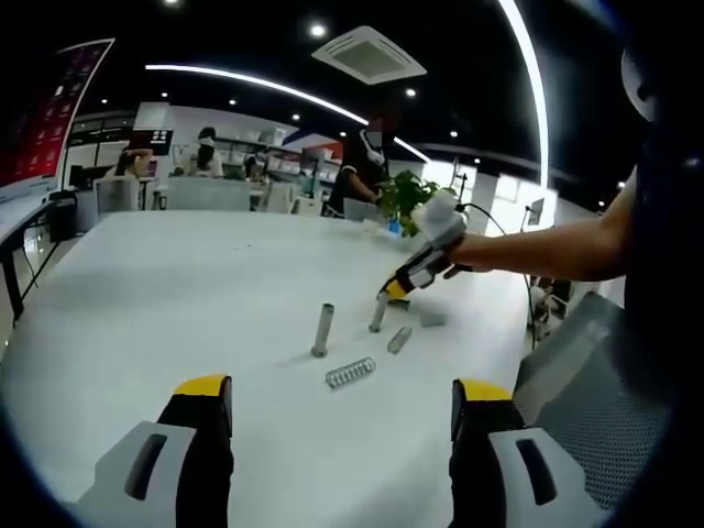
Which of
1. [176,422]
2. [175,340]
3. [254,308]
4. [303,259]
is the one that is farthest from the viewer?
[303,259]

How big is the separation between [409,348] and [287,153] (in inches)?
200.12

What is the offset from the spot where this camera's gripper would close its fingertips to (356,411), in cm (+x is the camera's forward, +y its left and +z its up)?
(5.7, -0.5, -6.0)

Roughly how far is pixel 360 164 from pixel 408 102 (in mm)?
2910

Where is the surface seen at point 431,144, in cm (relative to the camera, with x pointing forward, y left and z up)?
(434.3, -185.9, 282.3)

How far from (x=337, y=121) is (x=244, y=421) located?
538.6cm

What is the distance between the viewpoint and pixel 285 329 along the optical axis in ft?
0.87

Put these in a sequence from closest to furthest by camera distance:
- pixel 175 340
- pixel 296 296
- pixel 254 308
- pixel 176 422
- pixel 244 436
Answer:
pixel 176 422 < pixel 244 436 < pixel 175 340 < pixel 254 308 < pixel 296 296

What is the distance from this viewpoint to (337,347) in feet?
0.84

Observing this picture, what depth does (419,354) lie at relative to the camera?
0.891 feet

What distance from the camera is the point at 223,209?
104.8 cm

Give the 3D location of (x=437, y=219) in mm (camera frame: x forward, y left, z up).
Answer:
(312, -129, 77)

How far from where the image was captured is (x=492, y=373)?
0.25 metres

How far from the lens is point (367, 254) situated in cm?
72.2

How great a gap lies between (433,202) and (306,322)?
24.2 cm

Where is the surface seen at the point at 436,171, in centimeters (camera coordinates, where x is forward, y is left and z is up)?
(492.2, -212.4, 243.4)

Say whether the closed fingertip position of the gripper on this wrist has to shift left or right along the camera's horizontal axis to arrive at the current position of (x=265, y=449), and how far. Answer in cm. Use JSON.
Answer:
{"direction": "left", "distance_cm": 6.0}

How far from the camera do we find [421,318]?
37.0cm

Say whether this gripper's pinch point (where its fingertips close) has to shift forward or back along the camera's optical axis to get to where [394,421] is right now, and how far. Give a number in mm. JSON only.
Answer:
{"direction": "forward", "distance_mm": 52}

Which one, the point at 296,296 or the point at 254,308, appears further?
the point at 296,296

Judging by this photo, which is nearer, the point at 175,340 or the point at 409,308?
the point at 175,340

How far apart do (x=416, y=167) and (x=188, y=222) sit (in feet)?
18.33

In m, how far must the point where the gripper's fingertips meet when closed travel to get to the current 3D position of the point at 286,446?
0.08

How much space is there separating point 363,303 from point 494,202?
511.5 centimetres

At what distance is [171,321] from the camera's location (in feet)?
0.68

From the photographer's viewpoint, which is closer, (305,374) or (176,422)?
(176,422)

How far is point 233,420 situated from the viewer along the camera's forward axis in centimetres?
13.2
